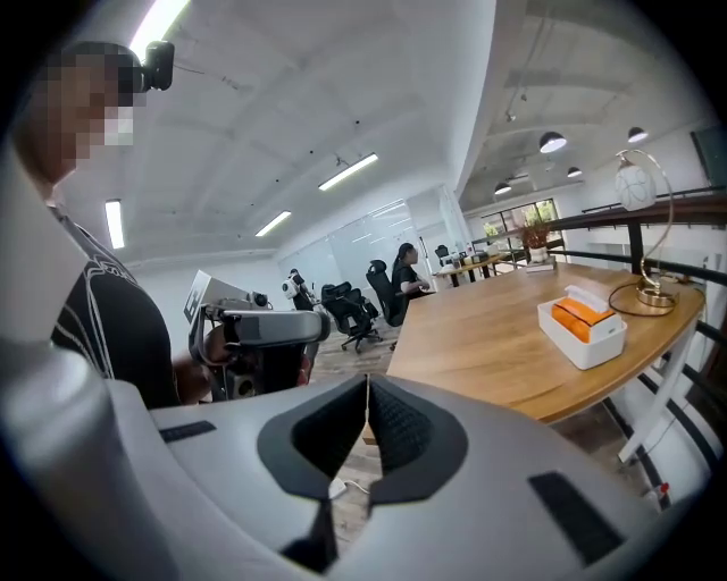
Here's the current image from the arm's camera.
What is the direct line distance between the surface at (445, 376) and the surface at (339, 146)? Answer in a sentence.
Answer:
In the real scene, the surface at (445, 376) and the surface at (339, 146) are separated by 4.09 meters, point to point.
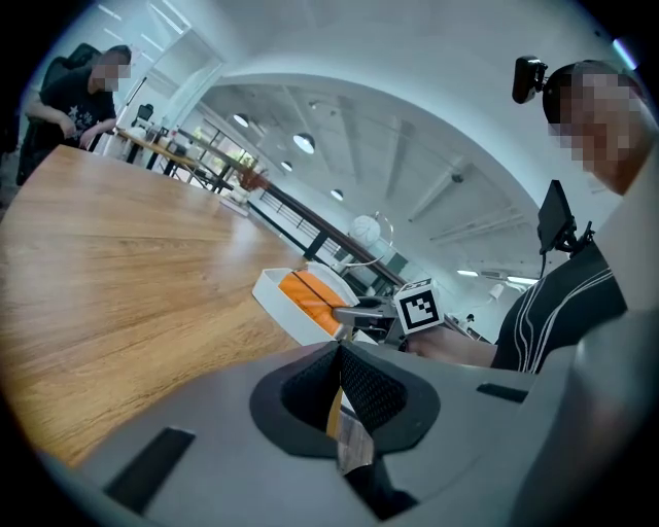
What is the direct line distance between the surface at (392, 152) and the surface at (210, 215)? Answer in a sentence.
Answer:
In the real scene, the surface at (392, 152) and the surface at (210, 215) are separated by 4.39 meters, point to point.
